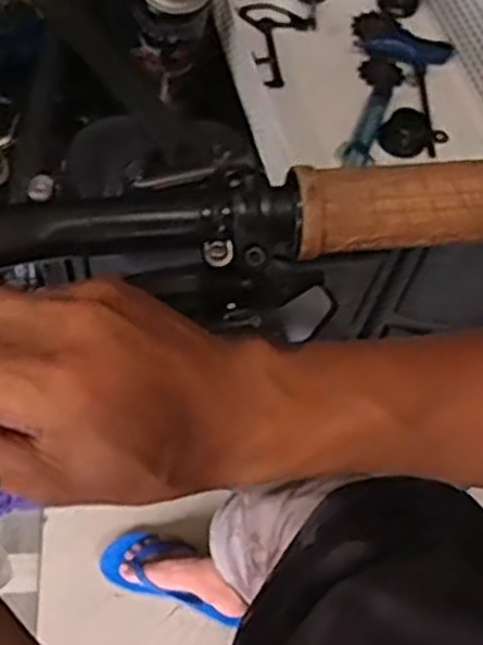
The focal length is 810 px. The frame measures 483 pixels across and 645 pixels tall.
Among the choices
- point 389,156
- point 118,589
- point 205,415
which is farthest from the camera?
point 118,589

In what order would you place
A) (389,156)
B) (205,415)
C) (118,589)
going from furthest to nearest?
(118,589) → (389,156) → (205,415)

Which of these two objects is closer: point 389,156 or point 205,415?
point 205,415

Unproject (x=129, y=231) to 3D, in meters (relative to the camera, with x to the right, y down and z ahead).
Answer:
(-0.043, -0.035, 0.309)

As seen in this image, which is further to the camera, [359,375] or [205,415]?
[359,375]

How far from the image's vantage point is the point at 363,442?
32.1 cm

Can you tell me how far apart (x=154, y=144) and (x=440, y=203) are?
433mm

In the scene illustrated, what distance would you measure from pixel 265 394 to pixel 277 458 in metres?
0.03

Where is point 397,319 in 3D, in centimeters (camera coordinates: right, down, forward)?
(18.4, -0.3, 97.2)

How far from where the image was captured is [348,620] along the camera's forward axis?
16.47 inches

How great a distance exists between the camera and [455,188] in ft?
1.02

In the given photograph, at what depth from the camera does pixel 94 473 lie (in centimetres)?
27.7

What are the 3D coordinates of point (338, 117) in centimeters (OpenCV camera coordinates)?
(8.9, -19.0, 76.0)

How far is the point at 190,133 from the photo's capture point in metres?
0.71

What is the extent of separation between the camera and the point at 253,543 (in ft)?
2.48

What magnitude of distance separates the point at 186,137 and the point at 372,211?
43.0 centimetres

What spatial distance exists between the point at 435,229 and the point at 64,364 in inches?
5.97

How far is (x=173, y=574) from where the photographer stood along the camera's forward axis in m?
1.36

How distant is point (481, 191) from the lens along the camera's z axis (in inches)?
12.24

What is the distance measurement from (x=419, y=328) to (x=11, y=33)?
1.823 ft

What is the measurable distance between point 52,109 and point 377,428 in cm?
55.2

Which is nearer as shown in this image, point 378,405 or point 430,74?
point 378,405

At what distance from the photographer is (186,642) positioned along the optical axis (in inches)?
54.59
